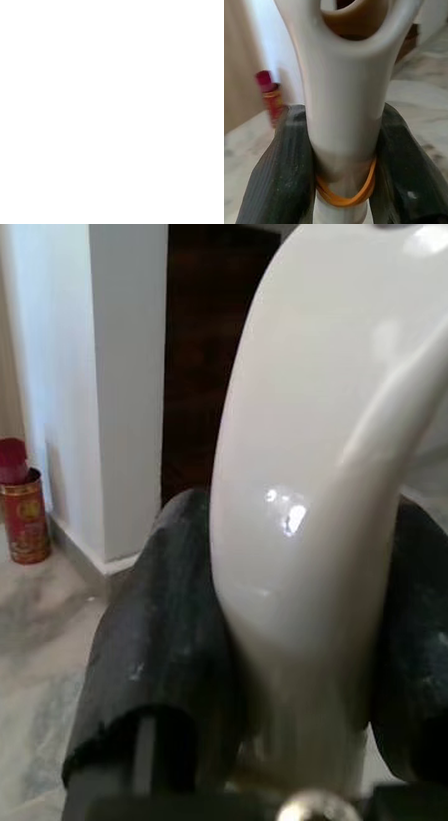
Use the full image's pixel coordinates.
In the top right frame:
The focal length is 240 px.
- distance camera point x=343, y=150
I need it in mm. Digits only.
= 66
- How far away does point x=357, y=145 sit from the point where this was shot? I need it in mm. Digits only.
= 66
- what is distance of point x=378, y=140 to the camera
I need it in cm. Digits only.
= 7
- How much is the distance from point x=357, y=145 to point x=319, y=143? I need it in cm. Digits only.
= 1
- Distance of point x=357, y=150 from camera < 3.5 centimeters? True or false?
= false
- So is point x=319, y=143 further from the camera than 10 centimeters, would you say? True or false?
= false
